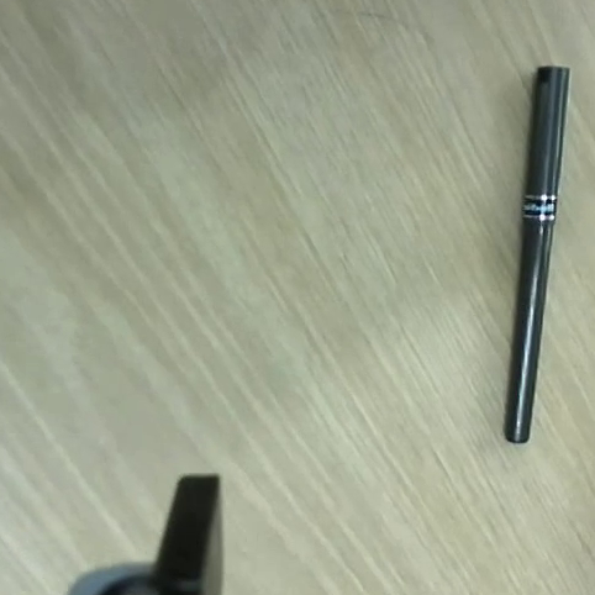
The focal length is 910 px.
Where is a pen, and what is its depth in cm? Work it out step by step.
Location: (551, 87)
Endpoints: (518, 443), (553, 66)
Span in pixels = sqrt((553 - 518)**2 + (443 - 66)**2) = 379 px
Physical span ~ 13.3 cm
Distance from the camera = focal length * physical span / span in pixels = 910 * 13.3 / 379 = 31.9 cm
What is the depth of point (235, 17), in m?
0.283
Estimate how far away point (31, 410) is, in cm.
30.5
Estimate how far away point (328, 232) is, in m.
0.309
